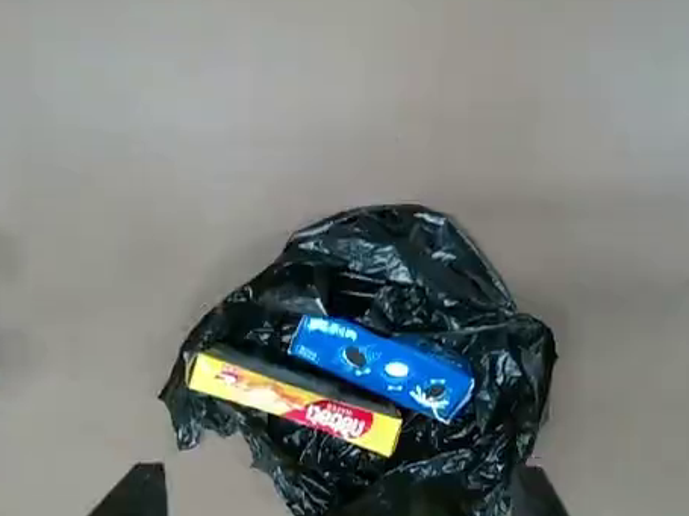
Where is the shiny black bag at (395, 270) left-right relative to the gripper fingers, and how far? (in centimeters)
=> 2.1 to the right
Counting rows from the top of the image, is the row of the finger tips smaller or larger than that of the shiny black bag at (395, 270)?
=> larger
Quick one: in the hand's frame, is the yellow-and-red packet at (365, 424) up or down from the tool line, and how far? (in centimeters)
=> 12.7 down
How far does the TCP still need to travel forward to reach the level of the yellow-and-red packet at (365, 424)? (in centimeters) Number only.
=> 37.5
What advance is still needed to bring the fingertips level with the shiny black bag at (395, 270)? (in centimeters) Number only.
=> 36.2
